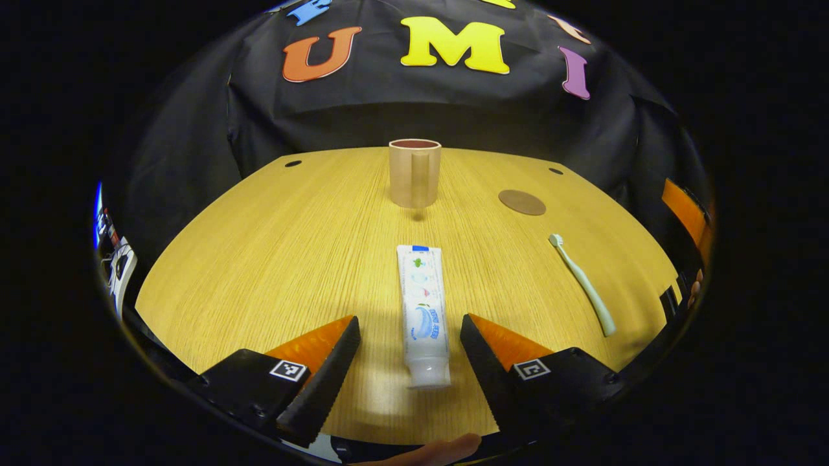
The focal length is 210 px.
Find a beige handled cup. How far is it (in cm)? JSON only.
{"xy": [414, 173], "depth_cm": 26.3}
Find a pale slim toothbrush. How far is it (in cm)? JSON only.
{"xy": [583, 283], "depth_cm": 19.2}
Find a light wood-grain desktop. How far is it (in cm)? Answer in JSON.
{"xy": [272, 259], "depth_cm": 22.3}
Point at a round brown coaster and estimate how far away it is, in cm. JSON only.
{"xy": [522, 202], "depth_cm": 36.6}
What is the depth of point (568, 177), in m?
0.550
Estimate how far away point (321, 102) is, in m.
0.527
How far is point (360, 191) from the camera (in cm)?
38.0
